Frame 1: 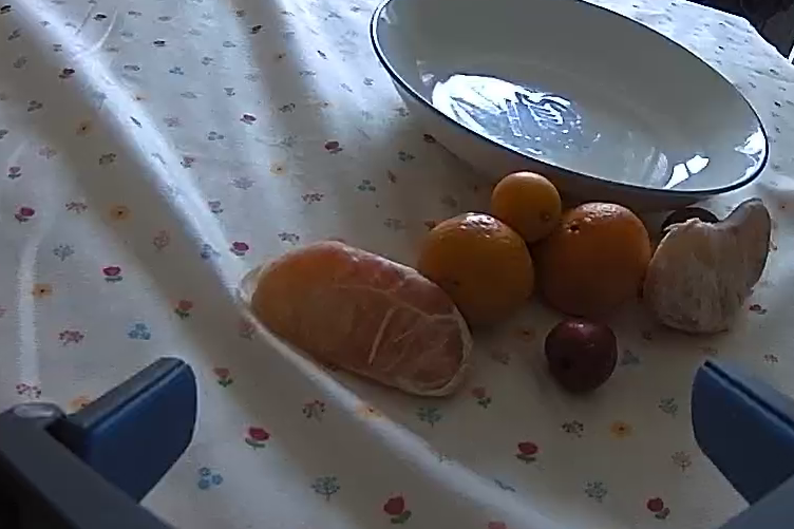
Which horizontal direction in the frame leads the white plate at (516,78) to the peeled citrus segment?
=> left
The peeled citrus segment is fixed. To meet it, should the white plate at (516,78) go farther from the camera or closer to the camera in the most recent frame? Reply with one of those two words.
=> closer
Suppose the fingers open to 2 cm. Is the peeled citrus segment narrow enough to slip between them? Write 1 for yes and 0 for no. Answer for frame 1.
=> 0
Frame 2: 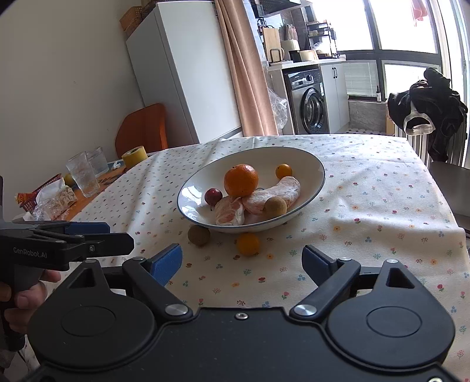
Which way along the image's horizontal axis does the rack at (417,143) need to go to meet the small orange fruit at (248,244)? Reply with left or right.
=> left
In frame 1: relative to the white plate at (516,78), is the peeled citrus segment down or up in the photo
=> down
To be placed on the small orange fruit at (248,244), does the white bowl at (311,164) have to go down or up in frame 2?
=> down
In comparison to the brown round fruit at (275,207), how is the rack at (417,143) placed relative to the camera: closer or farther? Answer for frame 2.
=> farther
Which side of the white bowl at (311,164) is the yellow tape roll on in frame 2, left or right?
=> left
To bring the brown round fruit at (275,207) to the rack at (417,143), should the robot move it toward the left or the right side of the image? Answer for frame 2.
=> right
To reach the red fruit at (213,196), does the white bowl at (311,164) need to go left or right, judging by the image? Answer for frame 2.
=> left
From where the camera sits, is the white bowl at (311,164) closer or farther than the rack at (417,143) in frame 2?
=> closer
